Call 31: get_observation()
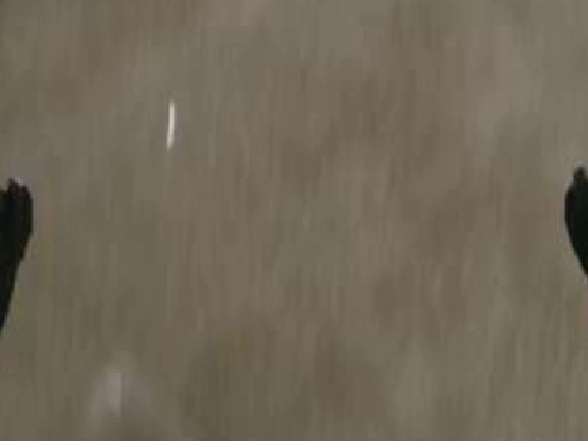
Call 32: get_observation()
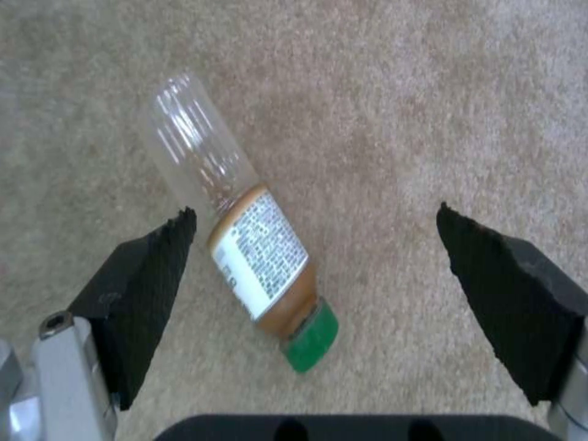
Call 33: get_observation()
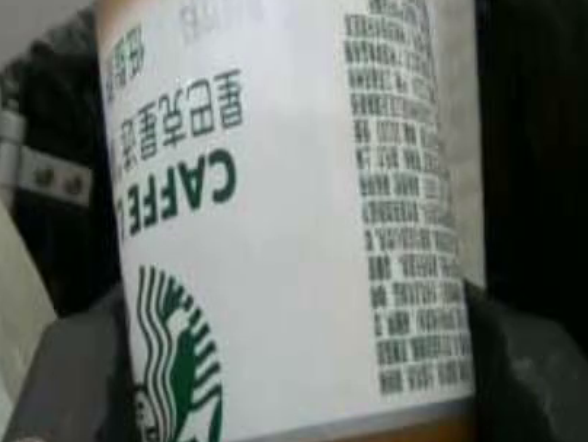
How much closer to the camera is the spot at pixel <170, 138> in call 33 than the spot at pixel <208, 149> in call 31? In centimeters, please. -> 36.3
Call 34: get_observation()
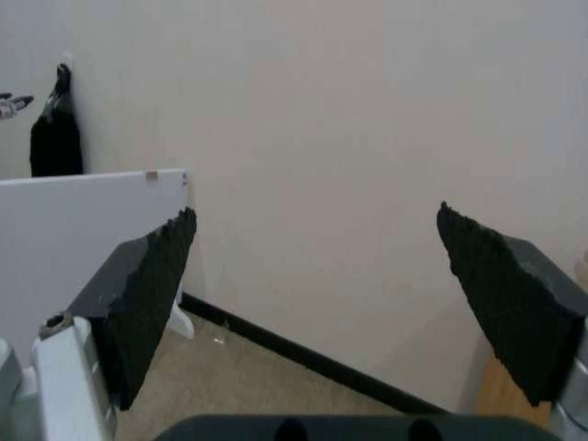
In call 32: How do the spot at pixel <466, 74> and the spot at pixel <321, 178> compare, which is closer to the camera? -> spot at pixel <321, 178>
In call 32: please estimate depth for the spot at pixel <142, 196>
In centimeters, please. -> 20.4
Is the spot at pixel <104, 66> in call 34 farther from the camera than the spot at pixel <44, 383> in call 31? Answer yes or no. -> Yes
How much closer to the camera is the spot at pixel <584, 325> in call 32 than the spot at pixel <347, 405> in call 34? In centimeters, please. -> 77.0
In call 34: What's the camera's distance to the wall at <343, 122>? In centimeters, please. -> 79.0
